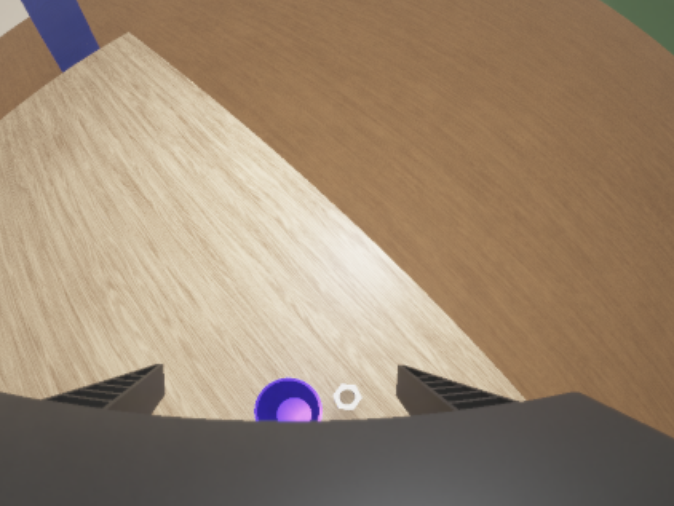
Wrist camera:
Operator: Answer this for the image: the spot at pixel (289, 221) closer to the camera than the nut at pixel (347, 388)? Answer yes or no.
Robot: no
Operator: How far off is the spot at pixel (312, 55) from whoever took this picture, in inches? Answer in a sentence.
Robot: The camera is separated from the spot at pixel (312, 55) by 75.5 in.
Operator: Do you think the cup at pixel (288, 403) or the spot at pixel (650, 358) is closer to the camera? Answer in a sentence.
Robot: Checking the cup at pixel (288, 403) against the spot at pixel (650, 358), the one with less depth is the cup at pixel (288, 403).
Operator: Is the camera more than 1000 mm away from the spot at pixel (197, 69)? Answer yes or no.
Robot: yes
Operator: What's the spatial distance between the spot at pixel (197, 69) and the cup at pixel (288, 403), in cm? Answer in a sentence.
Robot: From the spot at pixel (197, 69) to the cup at pixel (288, 403) it is 197.8 cm.
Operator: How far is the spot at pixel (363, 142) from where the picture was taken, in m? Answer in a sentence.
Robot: The distance between the lens and the spot at pixel (363, 142) is 1.627 m.
